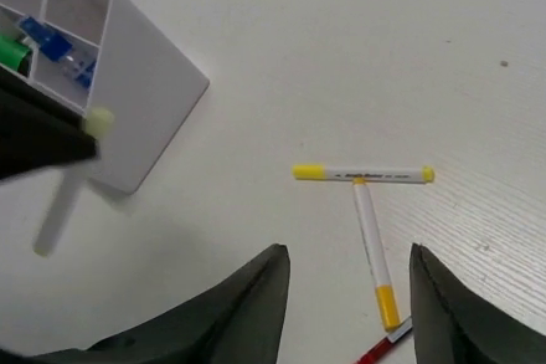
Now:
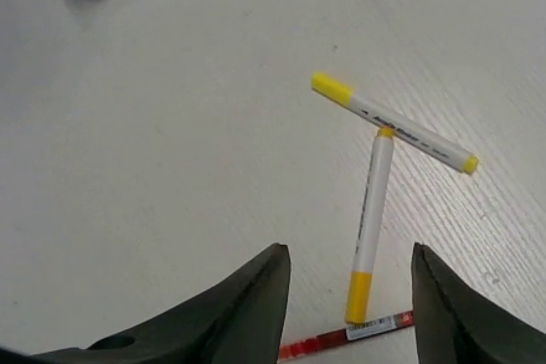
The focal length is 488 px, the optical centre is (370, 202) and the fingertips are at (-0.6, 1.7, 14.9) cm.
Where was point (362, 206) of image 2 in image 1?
[363, 240]
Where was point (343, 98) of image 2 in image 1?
[319, 174]
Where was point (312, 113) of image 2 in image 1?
[302, 195]
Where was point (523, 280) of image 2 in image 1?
[506, 236]
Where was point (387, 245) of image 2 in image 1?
[394, 260]
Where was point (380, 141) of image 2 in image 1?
[356, 188]
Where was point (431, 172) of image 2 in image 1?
[402, 193]
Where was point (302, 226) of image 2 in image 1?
[325, 275]
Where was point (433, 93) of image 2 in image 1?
[381, 141]
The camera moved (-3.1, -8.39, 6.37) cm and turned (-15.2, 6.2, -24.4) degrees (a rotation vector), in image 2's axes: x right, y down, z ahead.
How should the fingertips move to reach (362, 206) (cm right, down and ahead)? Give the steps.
Same point in image 1: (363, 240)
Lens distortion: small
Corrected for the turn = (363, 240) rotated by (15.2, -6.2, 24.4) degrees = (323, 95)
Shift in y = 95 - 206 = -111 px
Pixels from centre = 95 - 202 = -107 px
Depth = (focal length · move down - pixels from centre · move ahead) / shift = (488 · (-8.39) - (-107) · 6.37) / (-111) = (-4094.32 - (-681.59)) / (-111) = -3412.73 / (-111) = 30.7 cm
Right of the camera = (x - centre x) · depth / focal length = (362 - 370) · 30.7 / 488 = -0.5 cm
Down from the camera = (y - centre y) · depth / focal length = (206 - 202) · 30.7 / 488 = 0.3 cm
From the fingertips = (right, down, depth) - fingertips = (-0.5, 0.3, 30.7) - (-0.6, 1.7, 14.9) = (0.1, -1.4, 15.8) cm
Is that point where the fingertips would close? no
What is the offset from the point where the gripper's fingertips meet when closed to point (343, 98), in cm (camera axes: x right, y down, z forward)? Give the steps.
Same point in image 1: (319, 174)
Lens distortion: small
Corrected for the turn = (319, 174) rotated by (15.2, -6.2, 24.4) degrees = (308, 9)
Shift in y = 9 - 98 = -89 px
Pixels from centre = 9 - 202 = -193 px
Depth = (focal length · move down - pixels from centre · move ahead) / shift = (488 · (-8.39) - (-193) · 6.37) / (-89) = (-4094.32 - (-1229.41)) / (-89) = -2864.91 / (-89) = 32.2 cm
Right of the camera = (x - centre x) · depth / focal length = (343 - 370) · 32.2 / 488 = -1.8 cm
Down from the camera = (y - centre y) · depth / focal length = (98 - 202) · 32.2 / 488 = -6.9 cm
From the fingertips = (right, down, depth) - fingertips = (-1.8, -6.9, 32.2) - (-0.6, 1.7, 14.9) = (-1.2, -8.6, 17.3) cm
Is that point where the fingertips would close? no
